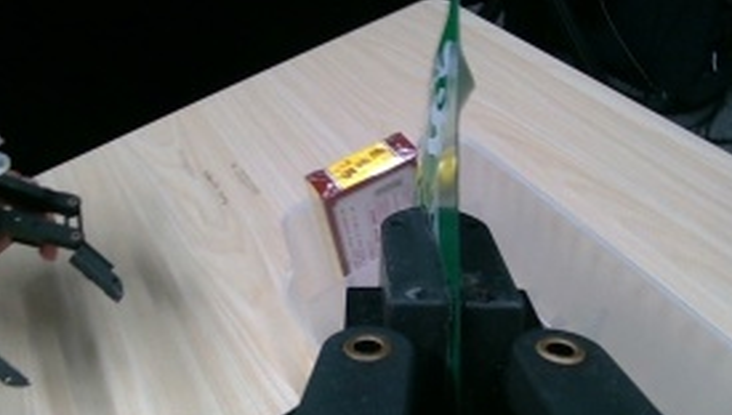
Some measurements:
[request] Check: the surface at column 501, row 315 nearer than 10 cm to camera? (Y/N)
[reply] Y
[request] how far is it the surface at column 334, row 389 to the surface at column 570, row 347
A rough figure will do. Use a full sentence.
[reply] Measured in 3D, the distance from the surface at column 334, row 389 to the surface at column 570, row 347 is 3 cm.
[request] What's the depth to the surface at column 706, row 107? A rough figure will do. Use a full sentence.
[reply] The distance from the camera to the surface at column 706, row 107 is 140 cm.
